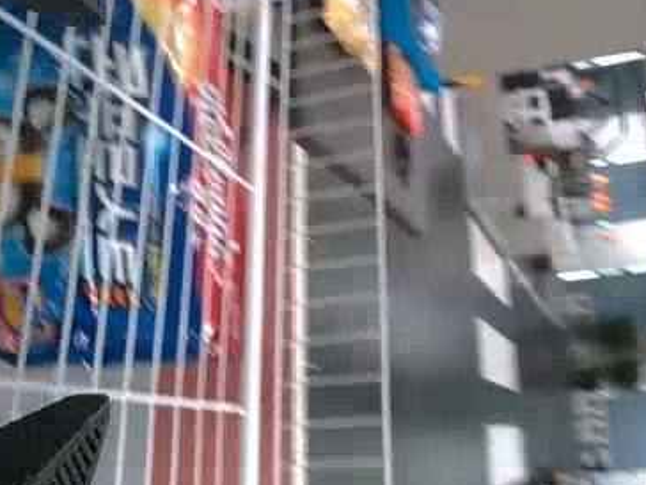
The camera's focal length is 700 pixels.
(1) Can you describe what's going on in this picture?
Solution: The view is turned sideways and looks at a white wire rack with brightly coloured snack packages on it. Beyond the rack is a blurry indoor room with a grey surface, white rectangular patches, assorted equipment and bright lights.
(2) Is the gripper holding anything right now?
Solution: No object can be seen in its grip; only a dark, ridged finger shows at the lower left edge.
(3) Let me know the depth of the blue bag located at [133, 174]. Reply in plain English.
Solution: Depth: 18.4 in.
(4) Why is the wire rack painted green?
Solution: It isn't green; it's white.
